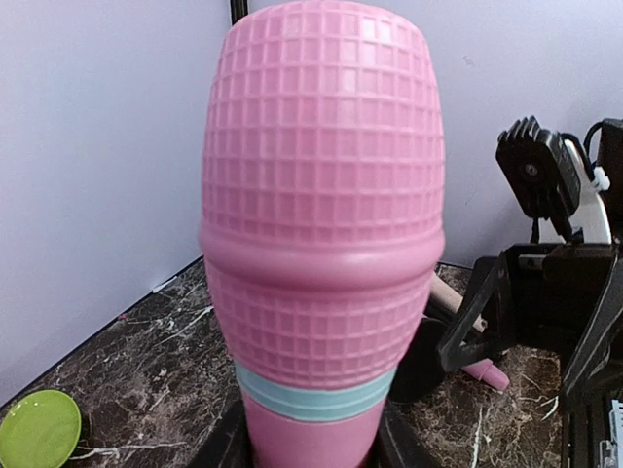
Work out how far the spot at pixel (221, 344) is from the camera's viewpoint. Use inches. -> 18.8 in from the camera.
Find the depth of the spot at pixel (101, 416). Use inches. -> Roughly 13.7 in from the viewpoint.
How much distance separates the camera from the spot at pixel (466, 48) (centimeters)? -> Depth: 49.2 cm.
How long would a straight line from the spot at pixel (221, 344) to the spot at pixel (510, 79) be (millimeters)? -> Straight line: 669 mm.
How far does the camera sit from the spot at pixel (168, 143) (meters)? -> It's 0.615 m away.
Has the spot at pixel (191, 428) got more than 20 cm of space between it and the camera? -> Yes.
